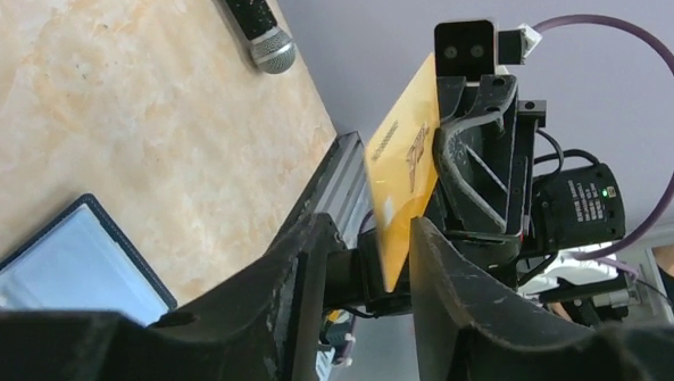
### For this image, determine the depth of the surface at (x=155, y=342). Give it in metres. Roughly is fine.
That's 0.04 metres.

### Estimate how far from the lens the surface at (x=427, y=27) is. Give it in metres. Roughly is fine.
Close to 0.67 metres.

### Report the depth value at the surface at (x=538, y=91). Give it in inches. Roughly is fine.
The camera is 27 inches from the surface at (x=538, y=91).

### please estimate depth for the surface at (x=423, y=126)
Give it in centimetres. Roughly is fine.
Approximately 19 centimetres.

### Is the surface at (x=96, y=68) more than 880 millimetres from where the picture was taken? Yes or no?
No.

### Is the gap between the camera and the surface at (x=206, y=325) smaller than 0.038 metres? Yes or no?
No.

